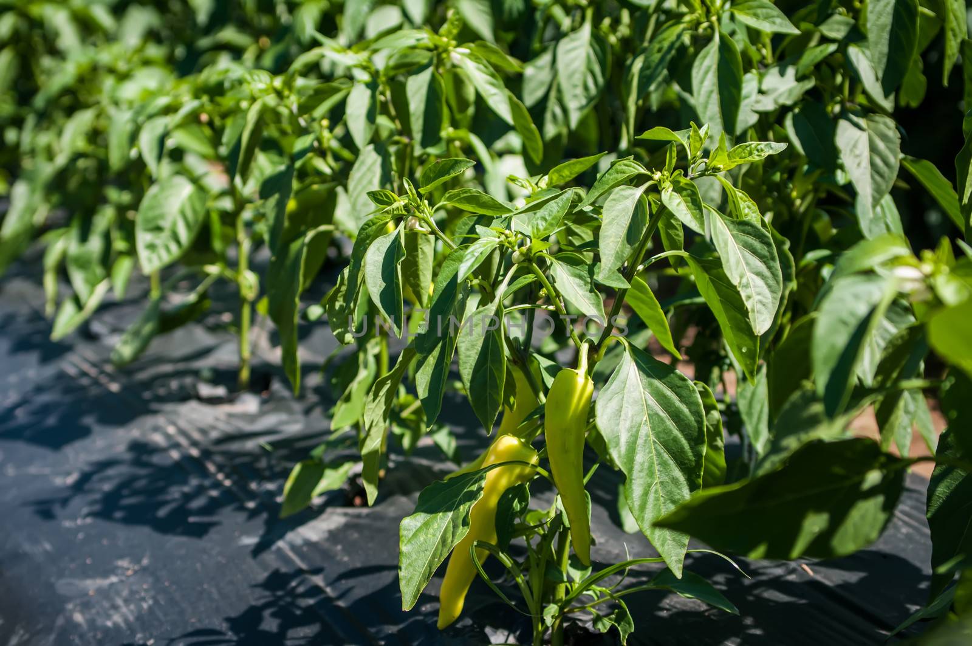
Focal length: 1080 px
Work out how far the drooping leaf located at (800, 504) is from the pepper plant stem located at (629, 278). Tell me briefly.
~20.2 cm
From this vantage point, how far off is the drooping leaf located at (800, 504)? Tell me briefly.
57.7 cm or so.
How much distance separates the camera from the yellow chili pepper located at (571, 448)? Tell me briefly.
Maybe 68.3 cm.
